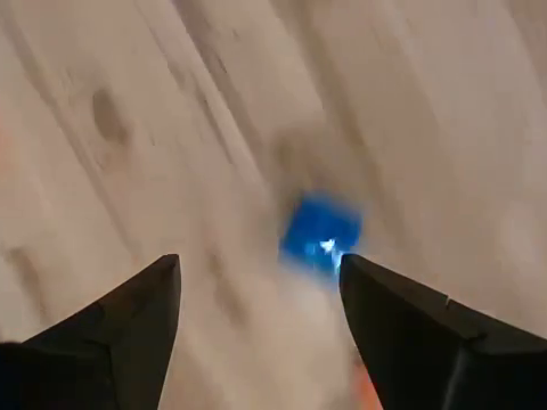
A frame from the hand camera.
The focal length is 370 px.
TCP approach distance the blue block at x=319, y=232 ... 6.7 cm
